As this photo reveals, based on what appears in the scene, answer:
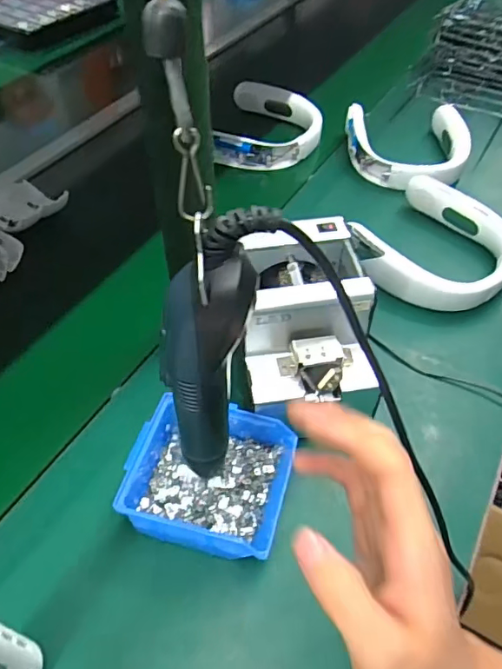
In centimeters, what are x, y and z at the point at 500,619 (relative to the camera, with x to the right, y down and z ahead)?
(49.3, 56.3, 102.8)

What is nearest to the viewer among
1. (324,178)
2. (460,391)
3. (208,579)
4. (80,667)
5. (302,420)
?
(302,420)

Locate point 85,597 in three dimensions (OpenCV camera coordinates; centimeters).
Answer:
(-14.3, 22.7, 45.1)

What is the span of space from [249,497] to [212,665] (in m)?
0.136

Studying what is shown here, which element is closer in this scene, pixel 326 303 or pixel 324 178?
pixel 326 303

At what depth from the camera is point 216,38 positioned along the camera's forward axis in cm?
158.6

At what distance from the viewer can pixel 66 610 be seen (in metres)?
0.441

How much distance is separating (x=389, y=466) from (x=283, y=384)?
0.788 feet

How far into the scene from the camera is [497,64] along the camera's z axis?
1.122 m

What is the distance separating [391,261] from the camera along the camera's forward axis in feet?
2.189

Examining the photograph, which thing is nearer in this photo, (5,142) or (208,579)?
(208,579)

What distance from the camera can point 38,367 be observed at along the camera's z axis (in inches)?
23.42

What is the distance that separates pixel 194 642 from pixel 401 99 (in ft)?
3.261

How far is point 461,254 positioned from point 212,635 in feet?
1.895

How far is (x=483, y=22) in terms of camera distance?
1.097 metres

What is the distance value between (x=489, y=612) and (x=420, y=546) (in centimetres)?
98.8

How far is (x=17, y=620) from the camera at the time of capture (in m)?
0.428

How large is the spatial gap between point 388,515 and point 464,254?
0.567 metres

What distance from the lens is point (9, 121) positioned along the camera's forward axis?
176.9 cm

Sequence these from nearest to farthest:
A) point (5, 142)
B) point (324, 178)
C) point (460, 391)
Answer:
1. point (460, 391)
2. point (324, 178)
3. point (5, 142)

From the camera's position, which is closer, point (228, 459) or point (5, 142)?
point (228, 459)

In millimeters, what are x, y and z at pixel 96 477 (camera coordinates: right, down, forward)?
(-152, 141, 514)

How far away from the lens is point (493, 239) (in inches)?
28.26
